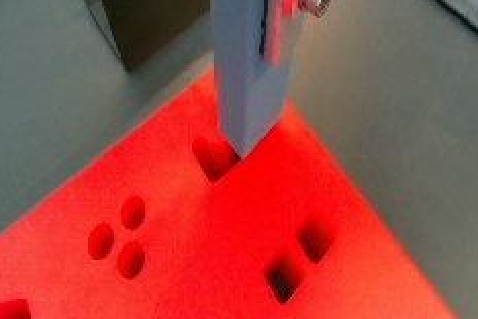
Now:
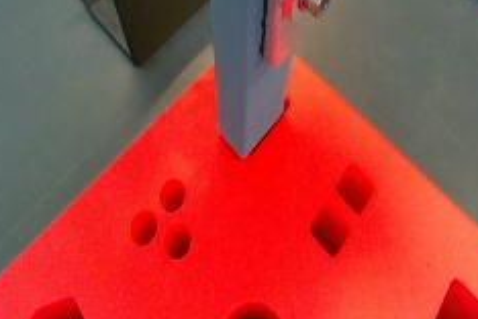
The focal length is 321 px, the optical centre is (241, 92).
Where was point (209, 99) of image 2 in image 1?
[182, 120]
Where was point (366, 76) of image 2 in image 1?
[354, 112]
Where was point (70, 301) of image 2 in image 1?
[23, 303]
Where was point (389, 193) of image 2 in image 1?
[349, 246]
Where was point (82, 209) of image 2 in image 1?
[46, 213]
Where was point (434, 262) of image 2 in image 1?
out of view
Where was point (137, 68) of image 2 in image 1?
[128, 73]
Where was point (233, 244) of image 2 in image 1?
[184, 273]
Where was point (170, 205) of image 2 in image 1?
[129, 222]
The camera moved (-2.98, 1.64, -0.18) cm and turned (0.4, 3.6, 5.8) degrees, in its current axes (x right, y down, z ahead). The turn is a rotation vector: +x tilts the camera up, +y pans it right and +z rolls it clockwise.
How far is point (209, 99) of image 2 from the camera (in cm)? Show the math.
In image 1: (182, 120)
Lens distortion: small, but non-square pixels can throw off triangulation
Estimated depth ≈ 21.3 cm
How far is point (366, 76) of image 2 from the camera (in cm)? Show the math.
In image 1: (354, 112)
Lens distortion: small
With the camera's turn undone = (354, 112) rotated by (-0.4, -3.6, -5.8) degrees = (333, 104)
Shift in x = 333 - 366 = -33 px
Pixels from centre = 333 - 241 = 92 px
Depth = (focal length × move right - pixels from centre × move ahead) / shift = (321 × (-2.98) - 92 × (-0.18)) / (-33) = (-956.58 - (-16.56)) / (-33) = -940.02 / (-33) = 28.5 cm
